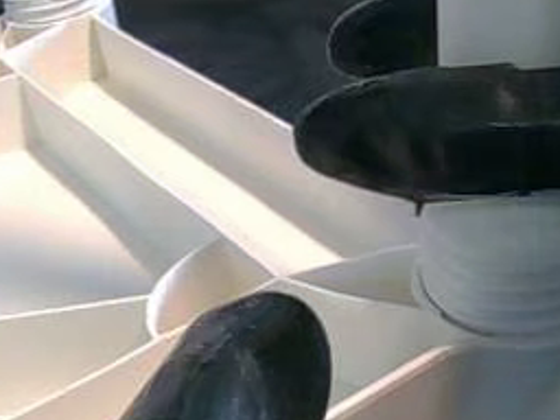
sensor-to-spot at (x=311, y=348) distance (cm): 9
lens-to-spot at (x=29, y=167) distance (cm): 34
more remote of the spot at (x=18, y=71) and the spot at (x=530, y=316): spot at (x=18, y=71)
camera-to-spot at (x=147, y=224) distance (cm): 29
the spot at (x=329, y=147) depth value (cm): 17
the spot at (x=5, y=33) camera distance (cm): 41
